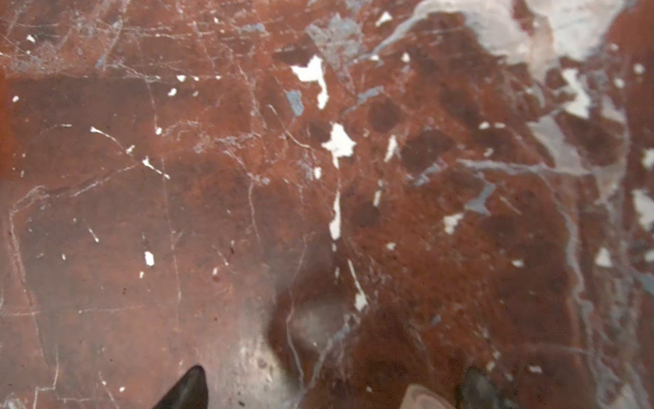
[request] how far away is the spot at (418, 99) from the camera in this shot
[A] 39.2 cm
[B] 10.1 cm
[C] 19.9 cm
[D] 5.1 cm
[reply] [B] 10.1 cm
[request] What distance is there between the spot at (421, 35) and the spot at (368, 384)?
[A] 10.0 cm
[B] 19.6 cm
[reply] [A] 10.0 cm
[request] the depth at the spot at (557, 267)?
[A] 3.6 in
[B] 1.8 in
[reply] [A] 3.6 in
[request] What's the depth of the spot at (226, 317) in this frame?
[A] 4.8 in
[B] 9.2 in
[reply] [A] 4.8 in
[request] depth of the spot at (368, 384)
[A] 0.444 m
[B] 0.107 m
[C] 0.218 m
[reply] [B] 0.107 m
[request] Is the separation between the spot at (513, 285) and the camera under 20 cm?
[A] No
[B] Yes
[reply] [B] Yes
